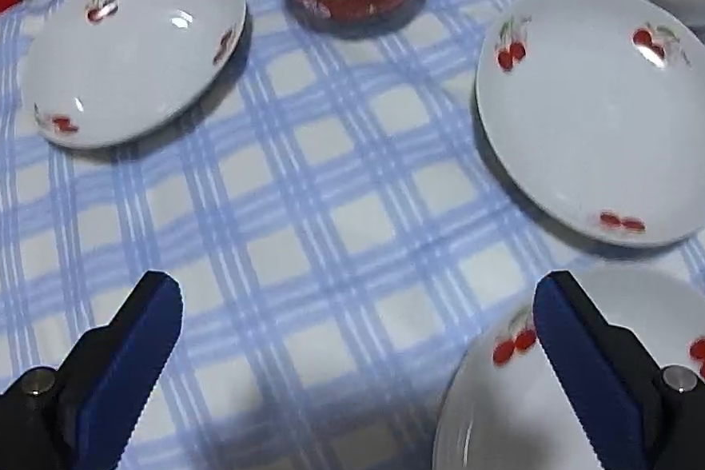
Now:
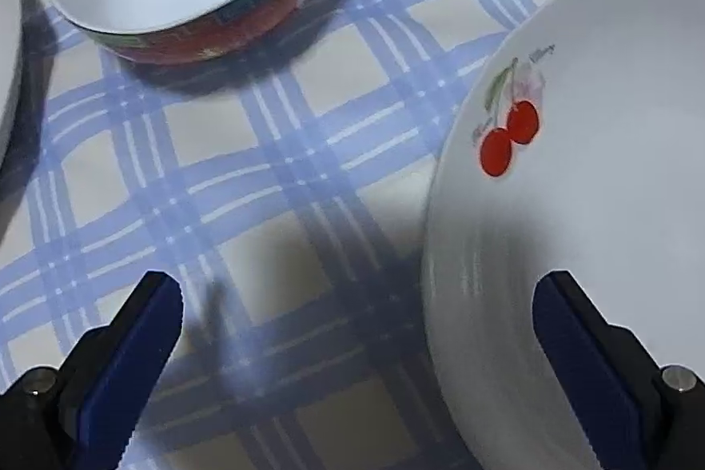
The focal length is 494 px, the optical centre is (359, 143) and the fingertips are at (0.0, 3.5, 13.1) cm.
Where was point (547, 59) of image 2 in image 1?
[528, 24]
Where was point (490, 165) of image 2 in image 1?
[503, 65]
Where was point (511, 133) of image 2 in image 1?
[512, 54]
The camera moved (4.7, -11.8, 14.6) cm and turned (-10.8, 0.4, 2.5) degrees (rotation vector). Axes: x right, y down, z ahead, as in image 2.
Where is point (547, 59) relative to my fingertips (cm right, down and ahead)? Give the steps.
Same point in image 1: (528, 24)
Lens distortion: too large to triangulate
Depth ≈ 14.9 cm
Right of the camera ≈ 6.0 cm
Down from the camera ≈ -2.7 cm
Offset = (right, down, depth) − fingertips = (6.0, -2.7, 14.9) − (0.0, 3.5, 13.1) = (6.0, -6.2, 1.8) cm
Between the fingers? no
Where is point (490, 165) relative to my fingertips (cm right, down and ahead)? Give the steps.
Same point in image 1: (503, 65)
Lens distortion: small
With the camera's turn undone = (503, 65) rotated by (10.8, -0.4, -2.5) degrees = (501, -41)
Parallax in y = -41 − 165 = -206 px
Pixels from centre = -41 − 143 = -184 px
Depth = (focal length × move down − pixels from centre × move ahead) ÷ parallax = (494 × (-11.8) − (-184) × 14.6) ÷ (-206) = (-5829.2 − (-2686.4)) ÷ (-206) = -3142.8 ÷ (-206) = 15.3 cm
Right of the camera = (x − centre x) × depth ÷ focal length = (490 − 359) × 15.3 ÷ 494 = 4.1 cm
Down from the camera = (y − centre y) × depth ÷ focal length = (165 − 143) × 15.3 ÷ 494 = 0.7 cm
Offset = (right, down, depth) − fingertips = (4.1, 0.7, 15.3) − (0.0, 3.5, 13.1) = (4.1, -2.8, 2.2) cm
Between the fingers? no
